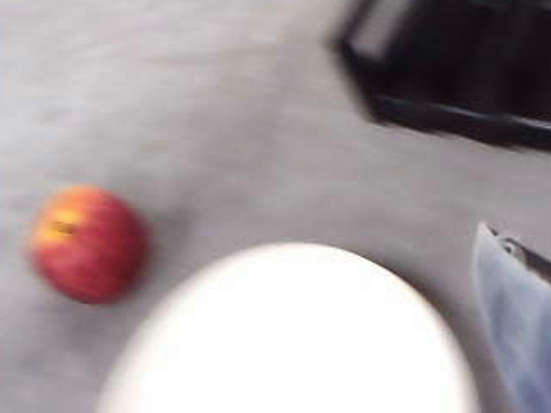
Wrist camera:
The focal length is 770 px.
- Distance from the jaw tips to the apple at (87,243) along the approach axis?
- About 11.7 inches.
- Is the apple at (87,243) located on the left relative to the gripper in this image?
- Yes.
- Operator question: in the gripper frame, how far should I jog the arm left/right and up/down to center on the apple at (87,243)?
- Left 3.6 inches; down 7.3 inches.
